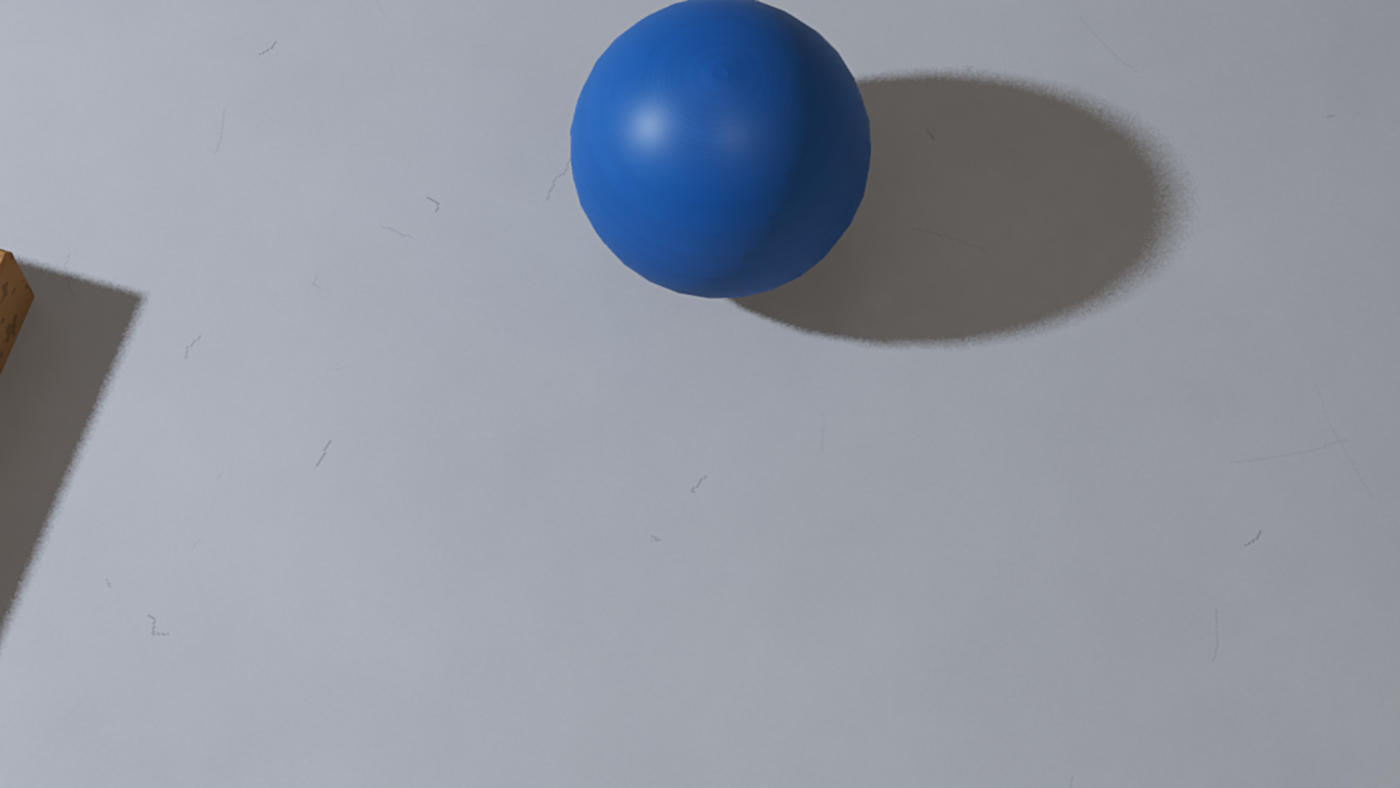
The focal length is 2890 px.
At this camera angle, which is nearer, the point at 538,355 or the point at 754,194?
the point at 754,194

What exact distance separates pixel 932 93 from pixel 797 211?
0.230ft

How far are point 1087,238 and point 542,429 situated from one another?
11.4 cm

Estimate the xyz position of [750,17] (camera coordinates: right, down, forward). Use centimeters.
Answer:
(0.9, -6.9, 52.8)

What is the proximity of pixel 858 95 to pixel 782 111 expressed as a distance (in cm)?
2.4

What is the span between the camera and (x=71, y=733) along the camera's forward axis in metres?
0.53

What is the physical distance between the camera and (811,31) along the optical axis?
21.06 inches

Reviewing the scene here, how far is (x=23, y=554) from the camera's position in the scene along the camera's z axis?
544 millimetres

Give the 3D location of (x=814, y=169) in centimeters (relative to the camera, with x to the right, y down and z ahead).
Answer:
(2.1, -4.1, 52.2)

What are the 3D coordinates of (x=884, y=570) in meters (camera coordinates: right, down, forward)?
(0.035, 0.033, 0.541)

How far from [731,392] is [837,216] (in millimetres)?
44

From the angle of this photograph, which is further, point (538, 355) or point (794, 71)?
point (538, 355)

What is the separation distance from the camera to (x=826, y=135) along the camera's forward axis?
52.3cm

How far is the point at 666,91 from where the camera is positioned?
519 mm

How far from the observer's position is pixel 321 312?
22.16 inches

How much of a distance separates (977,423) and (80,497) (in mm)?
171

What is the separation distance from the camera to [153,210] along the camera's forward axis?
572 mm

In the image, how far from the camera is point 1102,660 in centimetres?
53.3

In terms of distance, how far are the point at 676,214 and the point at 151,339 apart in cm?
11.2

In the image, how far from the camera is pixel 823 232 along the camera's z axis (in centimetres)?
53.1
